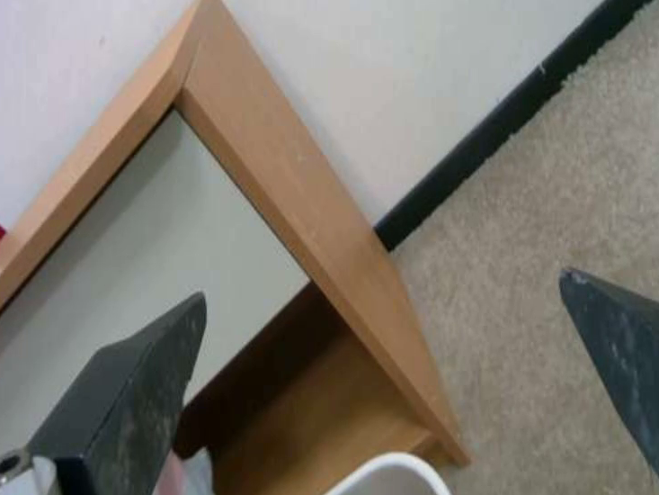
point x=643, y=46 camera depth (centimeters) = 65.4
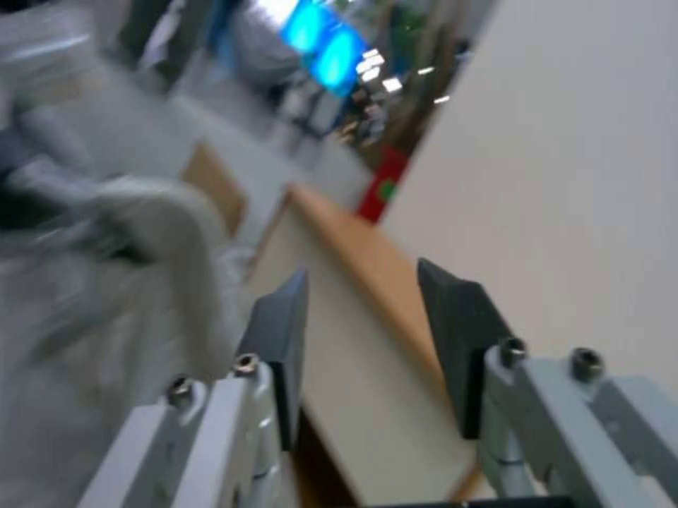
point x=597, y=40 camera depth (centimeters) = 63.5
